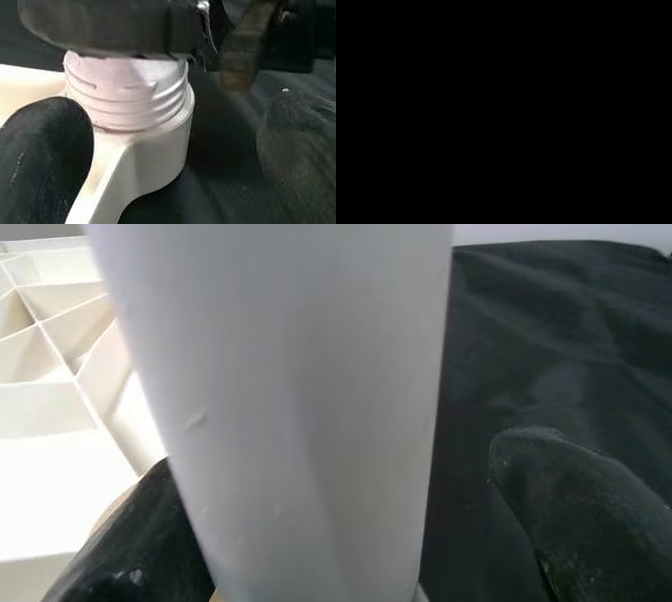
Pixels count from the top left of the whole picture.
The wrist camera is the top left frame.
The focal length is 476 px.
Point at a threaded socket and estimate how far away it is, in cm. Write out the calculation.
Position in the image: (126, 105)
Edges: (68, 90), (187, 100)
Apparent span = √((187 - 68)² + (100 - 90)²) = 119 px
Actual span ≈ 5.1 cm
Distance from the camera = focal length × actual span / apparent span = 476 × 5.1 / 119 = 20.4 cm
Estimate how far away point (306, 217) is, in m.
0.076
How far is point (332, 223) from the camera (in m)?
0.069
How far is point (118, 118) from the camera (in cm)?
19.2
